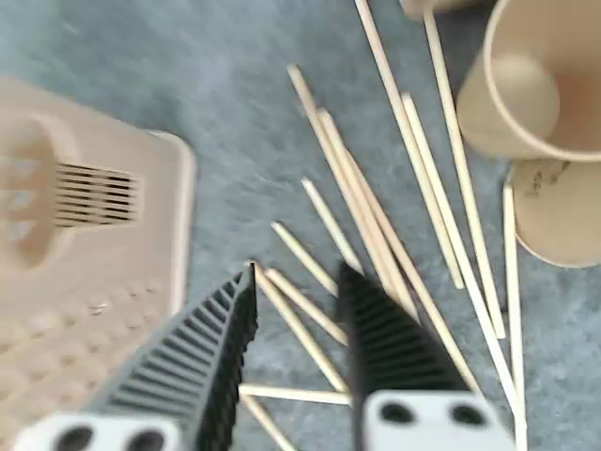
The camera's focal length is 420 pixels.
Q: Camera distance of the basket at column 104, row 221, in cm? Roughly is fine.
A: about 20 cm
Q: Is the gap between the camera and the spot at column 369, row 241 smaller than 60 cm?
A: yes
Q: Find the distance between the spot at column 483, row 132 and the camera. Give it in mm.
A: about 200 mm
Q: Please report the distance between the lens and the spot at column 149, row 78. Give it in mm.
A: about 255 mm
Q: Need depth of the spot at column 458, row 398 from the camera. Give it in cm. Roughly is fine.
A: about 8 cm
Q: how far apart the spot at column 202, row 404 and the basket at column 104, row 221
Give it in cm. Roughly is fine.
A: about 14 cm
